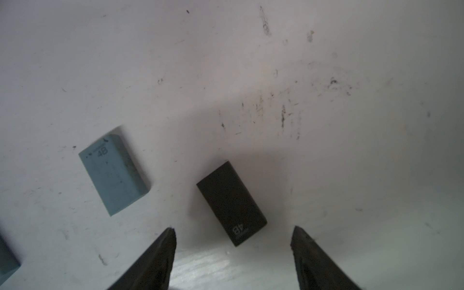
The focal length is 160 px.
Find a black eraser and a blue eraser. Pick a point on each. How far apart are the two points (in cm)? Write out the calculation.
Black eraser: pixel (239, 214), depth ≈ 10.3 cm
Blue eraser: pixel (115, 176), depth ≈ 10.5 cm
Gap in the image plane ≈ 8.3 cm
Depth gap = 10.5 − 10.3 = 0.2 cm
Distance = √(gap in the image plane² + depth gap²) = √(8.3² + 0.2²) = 8.3 cm
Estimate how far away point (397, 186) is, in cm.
10.9
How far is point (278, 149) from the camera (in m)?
0.112
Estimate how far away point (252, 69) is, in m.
0.115
